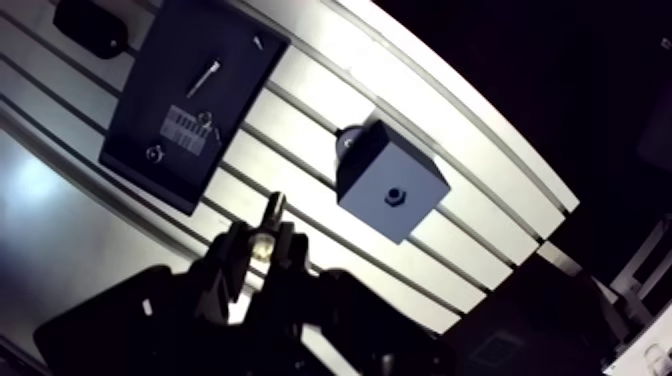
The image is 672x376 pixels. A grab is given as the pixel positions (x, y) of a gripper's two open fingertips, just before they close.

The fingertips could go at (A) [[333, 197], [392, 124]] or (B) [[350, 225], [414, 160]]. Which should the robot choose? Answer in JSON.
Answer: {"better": "A", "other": "finger_hits_object"}

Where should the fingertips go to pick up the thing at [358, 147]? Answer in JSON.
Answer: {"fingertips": [[331, 196], [395, 126]]}

